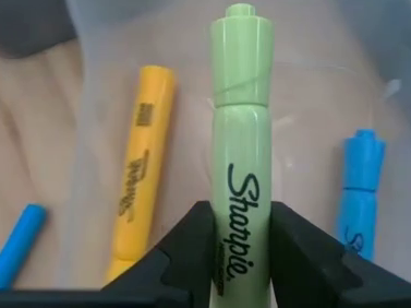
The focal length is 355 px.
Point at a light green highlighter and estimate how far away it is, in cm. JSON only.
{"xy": [240, 135], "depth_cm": 9.4}
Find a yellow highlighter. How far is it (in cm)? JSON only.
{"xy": [141, 168], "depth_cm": 16.8}
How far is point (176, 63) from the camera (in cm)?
19.5
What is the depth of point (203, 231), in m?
0.08
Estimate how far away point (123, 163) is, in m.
0.19
